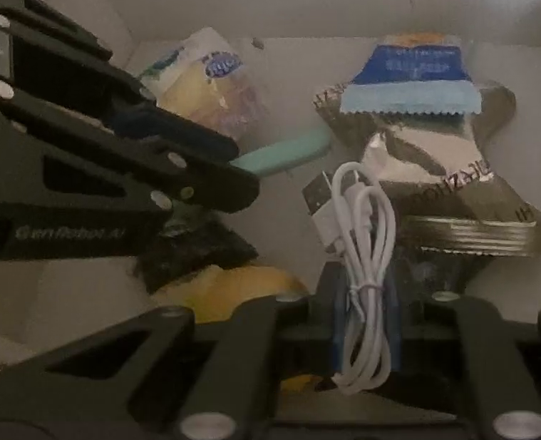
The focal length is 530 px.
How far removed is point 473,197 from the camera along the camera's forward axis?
0.183 m

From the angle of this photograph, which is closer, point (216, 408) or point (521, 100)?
point (216, 408)

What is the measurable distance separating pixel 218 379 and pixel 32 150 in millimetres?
73

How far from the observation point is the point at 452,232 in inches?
7.42

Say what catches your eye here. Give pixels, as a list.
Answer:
- coiled white USB cable (361, 233)

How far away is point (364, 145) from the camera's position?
0.199 m

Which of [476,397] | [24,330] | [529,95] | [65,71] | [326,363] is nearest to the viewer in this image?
[476,397]

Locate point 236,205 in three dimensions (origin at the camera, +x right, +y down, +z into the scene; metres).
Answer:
(-0.013, -0.005, 0.201)

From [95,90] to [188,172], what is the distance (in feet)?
0.146

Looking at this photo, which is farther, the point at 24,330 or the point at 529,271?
the point at 24,330

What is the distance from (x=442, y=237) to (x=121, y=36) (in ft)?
0.762

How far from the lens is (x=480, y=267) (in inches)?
7.63

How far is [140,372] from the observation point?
0.238ft

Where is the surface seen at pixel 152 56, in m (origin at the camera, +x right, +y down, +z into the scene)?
(-0.076, -0.098, 0.313)

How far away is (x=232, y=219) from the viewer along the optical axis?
245 millimetres

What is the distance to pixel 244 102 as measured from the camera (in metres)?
0.222

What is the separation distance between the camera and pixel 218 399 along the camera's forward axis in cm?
6.6
